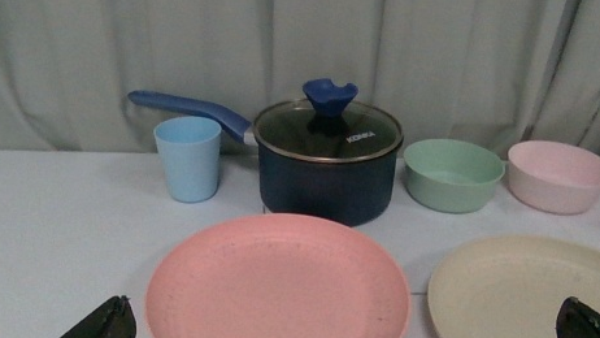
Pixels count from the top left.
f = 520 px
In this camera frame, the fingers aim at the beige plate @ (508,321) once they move down.
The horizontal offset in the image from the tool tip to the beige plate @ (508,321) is 7.2 inches to the right.
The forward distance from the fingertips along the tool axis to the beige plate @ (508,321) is 9.9 inches.
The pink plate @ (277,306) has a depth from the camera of 18.5 inches.
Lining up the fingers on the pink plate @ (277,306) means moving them 0.7 inches to the left and 10.0 inches down.
